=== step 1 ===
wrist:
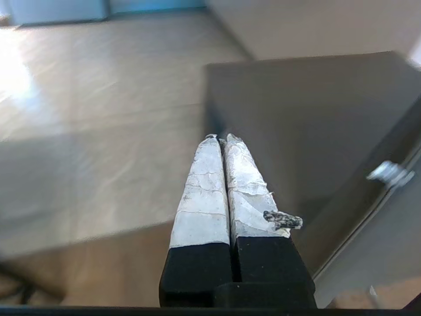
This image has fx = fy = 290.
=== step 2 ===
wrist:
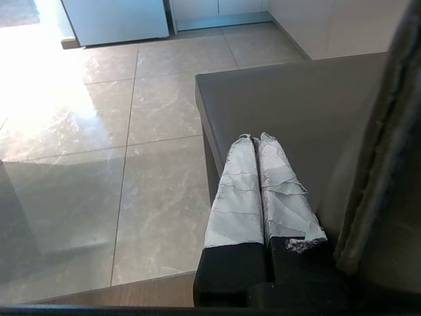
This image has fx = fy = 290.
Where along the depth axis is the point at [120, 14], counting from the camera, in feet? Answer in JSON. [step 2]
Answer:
{"result_ft": 6.0}
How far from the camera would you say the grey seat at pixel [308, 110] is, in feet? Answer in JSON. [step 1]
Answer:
{"result_ft": 1.4}
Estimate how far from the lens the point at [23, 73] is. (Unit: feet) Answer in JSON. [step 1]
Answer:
{"result_ft": 4.7}
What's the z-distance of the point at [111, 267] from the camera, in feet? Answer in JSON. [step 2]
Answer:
{"result_ft": 2.6}
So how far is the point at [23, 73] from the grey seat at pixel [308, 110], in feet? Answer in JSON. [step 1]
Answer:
{"result_ft": 5.1}
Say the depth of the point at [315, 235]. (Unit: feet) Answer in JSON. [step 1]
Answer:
{"result_ft": 0.8}
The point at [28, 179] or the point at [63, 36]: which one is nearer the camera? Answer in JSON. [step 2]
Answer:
{"result": "point at [28, 179]"}
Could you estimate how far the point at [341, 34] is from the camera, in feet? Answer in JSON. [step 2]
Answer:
{"result_ft": 3.2}
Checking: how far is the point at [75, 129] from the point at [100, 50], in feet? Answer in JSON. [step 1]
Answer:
{"result_ft": 2.3}
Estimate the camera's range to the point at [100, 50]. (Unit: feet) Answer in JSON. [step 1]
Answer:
{"result_ft": 5.5}
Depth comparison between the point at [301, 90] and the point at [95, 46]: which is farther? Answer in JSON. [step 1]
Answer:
{"result": "point at [95, 46]"}
